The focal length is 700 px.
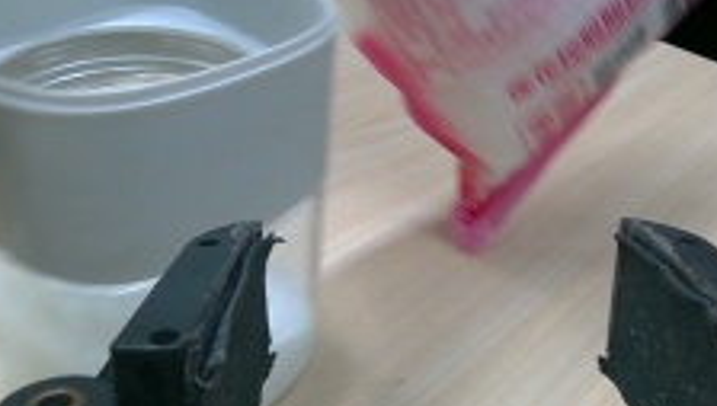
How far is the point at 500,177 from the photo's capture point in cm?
23.1

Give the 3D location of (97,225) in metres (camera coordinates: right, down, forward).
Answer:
(-0.044, 0.004, 0.118)

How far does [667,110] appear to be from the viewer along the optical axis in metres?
0.35

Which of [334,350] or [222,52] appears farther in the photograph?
[334,350]

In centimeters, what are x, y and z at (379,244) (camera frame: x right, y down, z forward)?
(0.8, 1.5, 25.0)

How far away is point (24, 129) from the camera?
10.7 centimetres

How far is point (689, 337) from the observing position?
0.08 m

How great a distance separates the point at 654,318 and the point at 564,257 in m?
0.17

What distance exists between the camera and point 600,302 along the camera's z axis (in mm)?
234

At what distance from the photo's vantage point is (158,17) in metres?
0.17

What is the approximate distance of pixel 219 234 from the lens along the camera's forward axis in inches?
4.72

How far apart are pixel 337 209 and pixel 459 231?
0.05 metres

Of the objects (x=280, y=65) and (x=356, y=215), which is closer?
(x=280, y=65)

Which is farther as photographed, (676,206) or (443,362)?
(676,206)

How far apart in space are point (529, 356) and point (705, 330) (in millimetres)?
139

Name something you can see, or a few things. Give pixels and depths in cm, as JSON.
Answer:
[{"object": "container", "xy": [126, 110], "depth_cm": 10.9}]

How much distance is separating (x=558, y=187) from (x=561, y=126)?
0.08 meters

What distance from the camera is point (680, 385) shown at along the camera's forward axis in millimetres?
83
